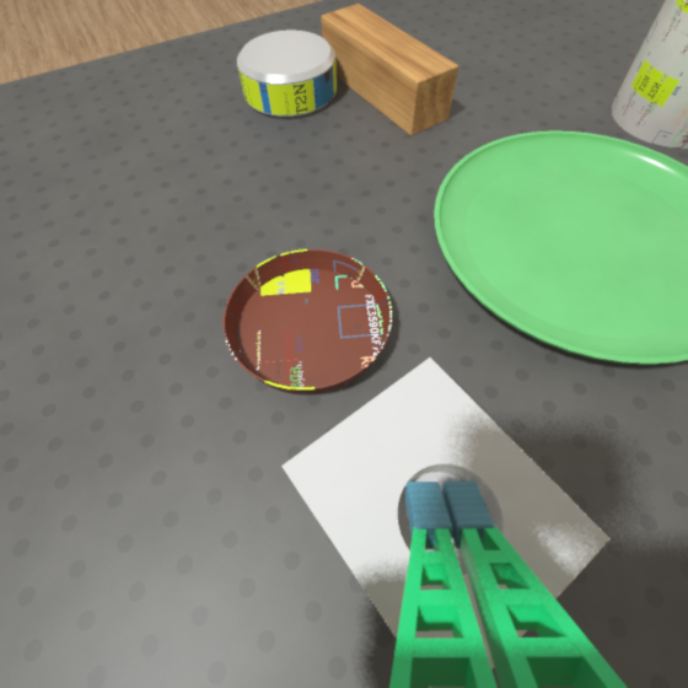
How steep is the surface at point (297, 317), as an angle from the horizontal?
roughly 0 degrees
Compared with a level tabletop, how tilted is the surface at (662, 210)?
roughly 0 degrees
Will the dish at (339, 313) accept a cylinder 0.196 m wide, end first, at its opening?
no
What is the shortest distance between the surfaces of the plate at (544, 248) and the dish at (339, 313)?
roughly 0.044 m
